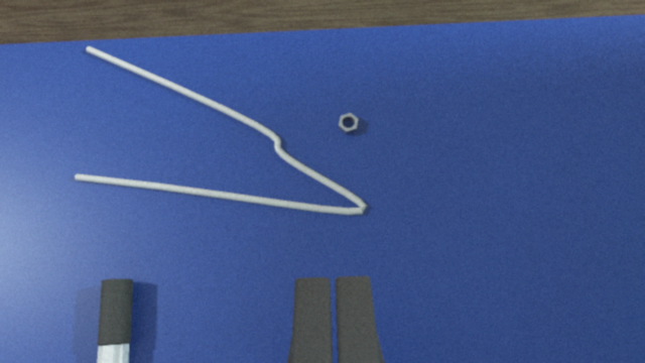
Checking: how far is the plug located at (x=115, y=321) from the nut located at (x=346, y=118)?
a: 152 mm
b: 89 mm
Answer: a
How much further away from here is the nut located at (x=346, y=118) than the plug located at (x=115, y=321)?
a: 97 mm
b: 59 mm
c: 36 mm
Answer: c
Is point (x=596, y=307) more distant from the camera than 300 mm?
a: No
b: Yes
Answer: a
